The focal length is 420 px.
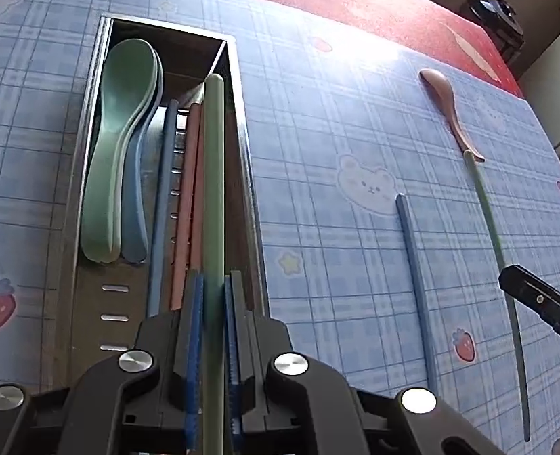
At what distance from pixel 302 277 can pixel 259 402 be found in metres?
0.188

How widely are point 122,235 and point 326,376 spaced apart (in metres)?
0.158

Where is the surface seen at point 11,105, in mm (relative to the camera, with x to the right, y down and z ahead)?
(-167, -74, 214)

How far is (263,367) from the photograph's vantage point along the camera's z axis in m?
0.080

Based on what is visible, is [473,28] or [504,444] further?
[473,28]

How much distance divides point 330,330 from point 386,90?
27.0cm

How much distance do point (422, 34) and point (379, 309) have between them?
45.0 centimetres

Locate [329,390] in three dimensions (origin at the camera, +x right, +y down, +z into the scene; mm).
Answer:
(10, 29, 71)

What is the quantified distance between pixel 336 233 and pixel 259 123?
99 millimetres

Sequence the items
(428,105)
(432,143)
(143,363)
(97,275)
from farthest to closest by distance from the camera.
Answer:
(428,105) → (432,143) → (97,275) → (143,363)

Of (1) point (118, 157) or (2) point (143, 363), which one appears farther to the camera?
(1) point (118, 157)

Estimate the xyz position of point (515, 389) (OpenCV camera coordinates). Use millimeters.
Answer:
(212, 147, 307)

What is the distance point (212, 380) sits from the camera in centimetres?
11.6

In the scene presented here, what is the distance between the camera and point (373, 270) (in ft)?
0.948

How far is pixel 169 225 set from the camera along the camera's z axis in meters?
0.232

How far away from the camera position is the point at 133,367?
0.234 ft

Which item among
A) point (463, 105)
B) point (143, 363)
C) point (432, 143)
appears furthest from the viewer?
point (463, 105)

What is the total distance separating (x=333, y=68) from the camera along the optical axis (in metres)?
0.383

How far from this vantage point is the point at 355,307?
0.879 feet

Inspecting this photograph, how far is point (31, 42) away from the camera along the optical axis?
9.42 inches

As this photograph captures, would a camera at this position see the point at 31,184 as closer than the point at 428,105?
Yes

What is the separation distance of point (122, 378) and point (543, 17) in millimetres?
2265

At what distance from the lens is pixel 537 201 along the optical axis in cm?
47.3
